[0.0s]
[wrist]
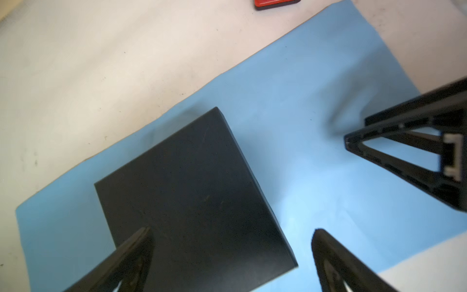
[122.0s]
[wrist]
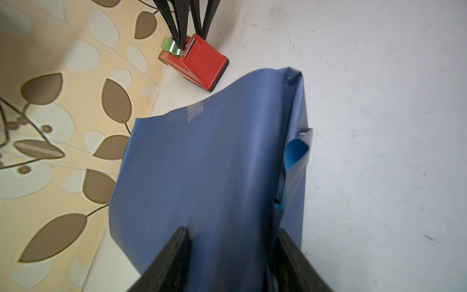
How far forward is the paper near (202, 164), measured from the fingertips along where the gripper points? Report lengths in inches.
1.3 inches
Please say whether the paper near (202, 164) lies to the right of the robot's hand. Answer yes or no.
no
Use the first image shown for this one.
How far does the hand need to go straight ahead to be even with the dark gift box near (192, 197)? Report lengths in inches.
1.6 inches
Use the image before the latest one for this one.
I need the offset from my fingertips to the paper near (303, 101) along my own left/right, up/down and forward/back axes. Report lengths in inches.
3.5 inches to the right, 1.8 inches up, 5.4 inches forward
